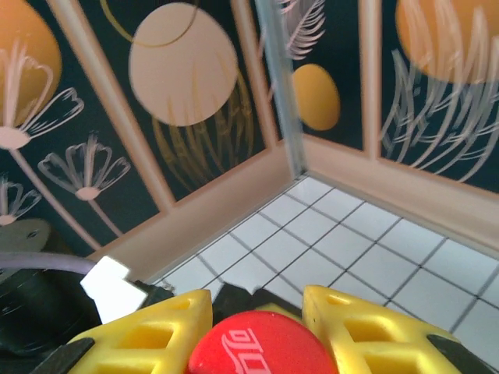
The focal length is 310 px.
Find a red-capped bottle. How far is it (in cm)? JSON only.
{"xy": [257, 351], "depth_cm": 5.8}
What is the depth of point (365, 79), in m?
0.643
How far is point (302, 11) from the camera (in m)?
0.679
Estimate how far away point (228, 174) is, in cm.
84.8
